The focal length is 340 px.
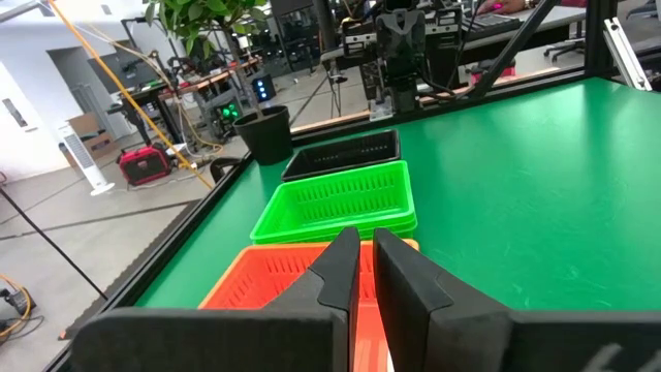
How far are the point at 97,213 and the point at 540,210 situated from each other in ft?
12.14

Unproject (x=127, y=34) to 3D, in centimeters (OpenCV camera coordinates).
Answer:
(-219.4, -165.4, 353.0)

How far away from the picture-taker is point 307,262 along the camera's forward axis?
10.84 inches

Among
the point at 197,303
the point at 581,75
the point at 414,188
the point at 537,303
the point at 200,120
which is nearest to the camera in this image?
the point at 537,303

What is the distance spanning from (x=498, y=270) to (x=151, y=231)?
266.3 centimetres

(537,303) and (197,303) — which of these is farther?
(197,303)

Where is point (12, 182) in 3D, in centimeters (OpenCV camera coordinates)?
(-428.3, -9.6, 442.5)

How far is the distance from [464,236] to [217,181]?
53.3 centimetres

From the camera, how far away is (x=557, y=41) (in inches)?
37.92

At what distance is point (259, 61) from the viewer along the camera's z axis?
424.4 cm

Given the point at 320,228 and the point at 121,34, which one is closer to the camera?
the point at 320,228

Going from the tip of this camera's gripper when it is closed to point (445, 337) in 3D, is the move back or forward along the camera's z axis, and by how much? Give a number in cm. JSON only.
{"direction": "back", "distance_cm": 5.8}

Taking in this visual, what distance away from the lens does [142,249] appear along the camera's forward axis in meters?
2.26

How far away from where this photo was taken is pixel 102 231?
2740 millimetres

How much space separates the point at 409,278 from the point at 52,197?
5.09 meters

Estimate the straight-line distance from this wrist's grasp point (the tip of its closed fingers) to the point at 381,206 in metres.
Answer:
0.28

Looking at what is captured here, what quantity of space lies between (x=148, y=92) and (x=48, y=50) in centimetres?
178.6

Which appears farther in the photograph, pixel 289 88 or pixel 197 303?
pixel 289 88

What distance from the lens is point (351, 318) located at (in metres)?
0.07

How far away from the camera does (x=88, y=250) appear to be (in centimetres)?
248.7

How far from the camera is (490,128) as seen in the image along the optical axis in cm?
56.0

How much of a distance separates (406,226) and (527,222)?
140 millimetres

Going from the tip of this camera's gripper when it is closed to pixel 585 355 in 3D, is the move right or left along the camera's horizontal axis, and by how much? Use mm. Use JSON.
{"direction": "right", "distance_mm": 17}

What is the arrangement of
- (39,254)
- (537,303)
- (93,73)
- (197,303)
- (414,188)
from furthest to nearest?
(93,73)
(39,254)
(414,188)
(197,303)
(537,303)

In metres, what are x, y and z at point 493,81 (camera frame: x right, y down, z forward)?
(0.330, -0.224, 0.685)

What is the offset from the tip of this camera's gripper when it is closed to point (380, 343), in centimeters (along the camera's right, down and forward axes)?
(2.5, 9.5, 13.7)

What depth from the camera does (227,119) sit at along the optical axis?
144.38 inches
